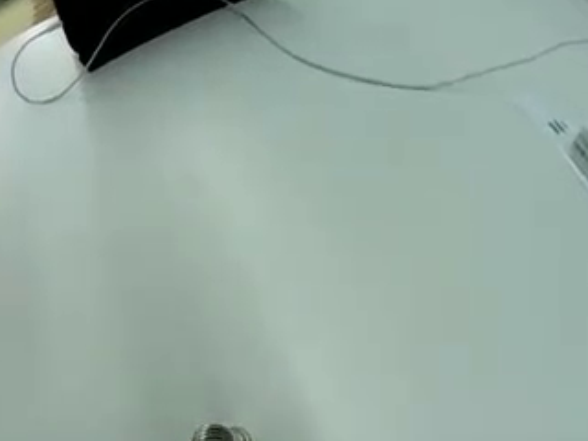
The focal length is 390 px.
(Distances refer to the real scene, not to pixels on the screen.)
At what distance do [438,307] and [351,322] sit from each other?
0.171 feet

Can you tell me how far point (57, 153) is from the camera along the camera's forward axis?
0.273 metres

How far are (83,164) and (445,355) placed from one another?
11.02 inches

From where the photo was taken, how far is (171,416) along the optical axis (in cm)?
17.1

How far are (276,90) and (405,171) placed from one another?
0.120 metres

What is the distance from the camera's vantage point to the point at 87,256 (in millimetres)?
221

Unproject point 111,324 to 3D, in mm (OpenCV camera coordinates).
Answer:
(-103, 58, 197)

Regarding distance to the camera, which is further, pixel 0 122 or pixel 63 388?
pixel 0 122

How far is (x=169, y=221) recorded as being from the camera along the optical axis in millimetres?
234

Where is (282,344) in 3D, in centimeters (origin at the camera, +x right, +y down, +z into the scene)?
(-0.5, 6.4, 19.4)

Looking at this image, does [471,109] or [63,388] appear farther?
[471,109]

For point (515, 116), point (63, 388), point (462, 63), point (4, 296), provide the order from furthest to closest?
1. point (462, 63)
2. point (515, 116)
3. point (4, 296)
4. point (63, 388)

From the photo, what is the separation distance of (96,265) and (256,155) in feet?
0.422

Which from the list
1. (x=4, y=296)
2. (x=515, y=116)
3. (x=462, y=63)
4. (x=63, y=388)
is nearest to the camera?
(x=63, y=388)

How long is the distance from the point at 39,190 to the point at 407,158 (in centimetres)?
27.4

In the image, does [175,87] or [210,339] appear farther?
[175,87]

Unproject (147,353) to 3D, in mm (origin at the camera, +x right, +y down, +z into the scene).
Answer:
(-77, 72, 188)

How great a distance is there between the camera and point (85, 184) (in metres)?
0.252

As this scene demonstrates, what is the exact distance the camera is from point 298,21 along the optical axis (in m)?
0.363

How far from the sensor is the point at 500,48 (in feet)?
1.165

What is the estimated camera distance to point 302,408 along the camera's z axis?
0.176 m

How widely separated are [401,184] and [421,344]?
0.104 m

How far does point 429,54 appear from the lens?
33.5 cm
